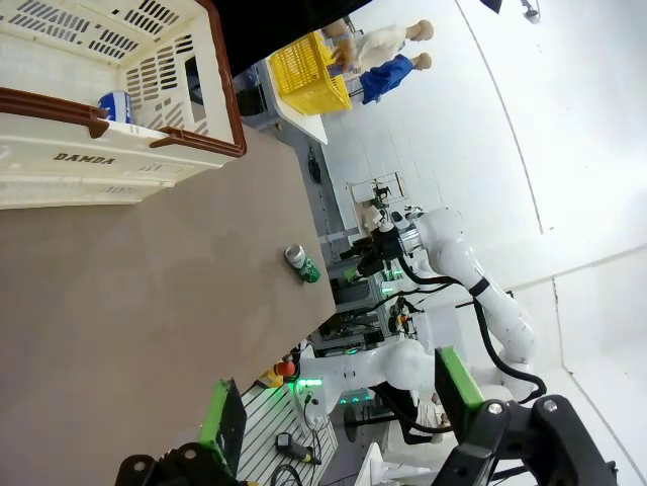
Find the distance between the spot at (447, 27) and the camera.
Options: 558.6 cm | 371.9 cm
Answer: 371.9 cm
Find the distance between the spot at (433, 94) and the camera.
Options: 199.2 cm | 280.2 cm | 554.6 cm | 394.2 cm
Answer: 394.2 cm
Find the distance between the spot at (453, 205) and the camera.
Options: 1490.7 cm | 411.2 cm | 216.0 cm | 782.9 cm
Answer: 411.2 cm
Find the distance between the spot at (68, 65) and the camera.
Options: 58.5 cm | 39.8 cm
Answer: 39.8 cm
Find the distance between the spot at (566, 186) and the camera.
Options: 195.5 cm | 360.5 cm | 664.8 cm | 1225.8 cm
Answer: 360.5 cm
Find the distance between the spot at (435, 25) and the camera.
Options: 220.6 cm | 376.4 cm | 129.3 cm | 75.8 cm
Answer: 376.4 cm
